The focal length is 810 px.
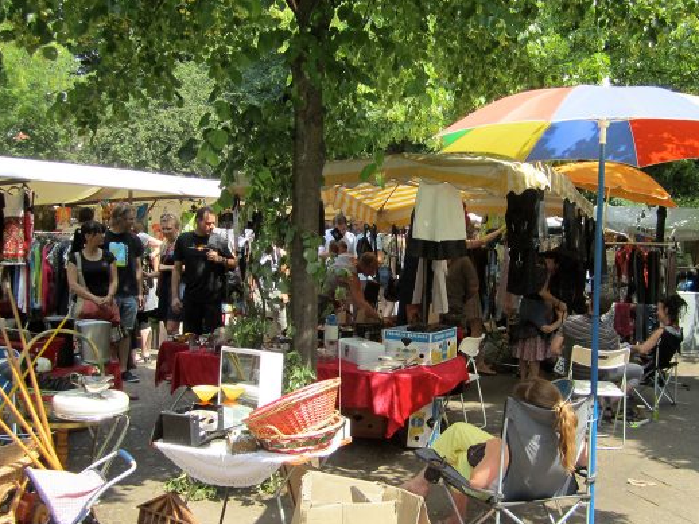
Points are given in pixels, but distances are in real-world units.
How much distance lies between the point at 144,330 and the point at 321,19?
6424 millimetres

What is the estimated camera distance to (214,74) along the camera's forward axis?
224 inches

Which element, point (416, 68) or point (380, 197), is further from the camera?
point (380, 197)

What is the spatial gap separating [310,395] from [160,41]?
10.6ft

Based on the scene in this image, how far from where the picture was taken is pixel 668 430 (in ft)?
24.7

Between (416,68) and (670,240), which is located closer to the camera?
(416,68)

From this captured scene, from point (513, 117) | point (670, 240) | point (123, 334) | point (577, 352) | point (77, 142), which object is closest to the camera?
point (513, 117)

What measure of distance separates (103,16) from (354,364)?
9.96ft

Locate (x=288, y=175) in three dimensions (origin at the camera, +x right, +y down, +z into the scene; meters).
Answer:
(-0.42, -0.61, 5.78)

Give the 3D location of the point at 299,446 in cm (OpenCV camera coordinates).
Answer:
(-26, 95, 422)

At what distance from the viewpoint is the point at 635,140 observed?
20.2ft

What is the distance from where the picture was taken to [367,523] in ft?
12.2

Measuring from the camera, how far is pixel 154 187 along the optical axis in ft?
41.4

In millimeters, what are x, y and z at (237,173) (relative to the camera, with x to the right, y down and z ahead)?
(-792, -633, 5845)

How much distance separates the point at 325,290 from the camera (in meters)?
6.09

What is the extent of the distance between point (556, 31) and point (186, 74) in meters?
27.9

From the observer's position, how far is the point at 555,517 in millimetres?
4951

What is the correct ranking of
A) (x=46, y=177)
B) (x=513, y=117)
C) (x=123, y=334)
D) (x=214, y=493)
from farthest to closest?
1. (x=46, y=177)
2. (x=123, y=334)
3. (x=214, y=493)
4. (x=513, y=117)

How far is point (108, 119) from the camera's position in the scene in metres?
6.53

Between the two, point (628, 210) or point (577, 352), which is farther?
point (628, 210)

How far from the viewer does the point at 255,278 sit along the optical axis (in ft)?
19.5

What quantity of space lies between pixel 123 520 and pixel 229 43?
331 cm

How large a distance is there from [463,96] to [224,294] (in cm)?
311
